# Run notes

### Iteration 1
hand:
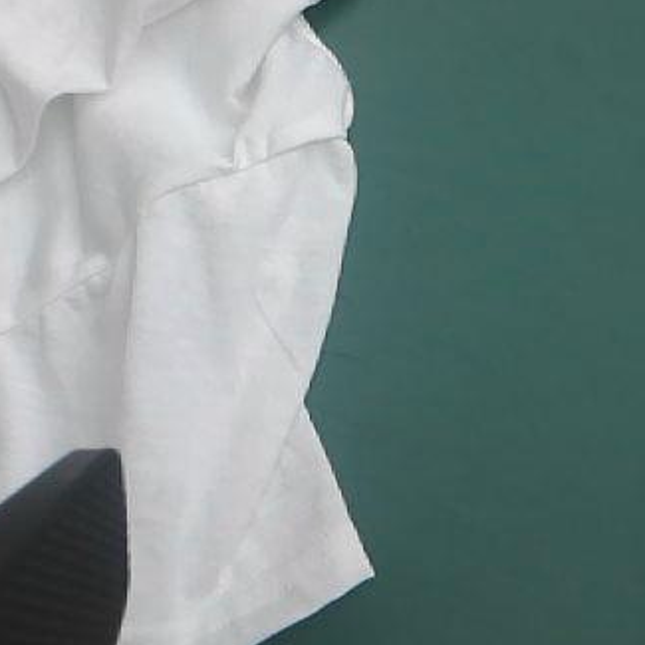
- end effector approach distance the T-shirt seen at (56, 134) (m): 0.249

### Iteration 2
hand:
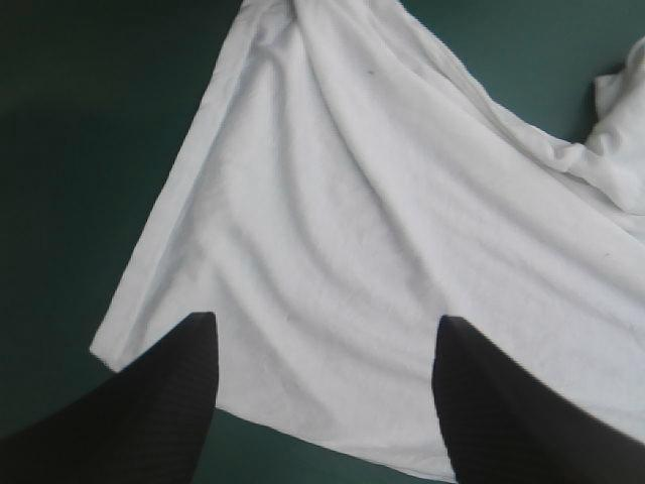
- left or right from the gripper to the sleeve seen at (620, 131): right
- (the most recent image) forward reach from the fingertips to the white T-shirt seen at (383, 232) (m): 0.230
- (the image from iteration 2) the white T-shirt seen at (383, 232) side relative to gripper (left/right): right
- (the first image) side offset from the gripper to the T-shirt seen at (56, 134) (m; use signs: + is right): -0.123
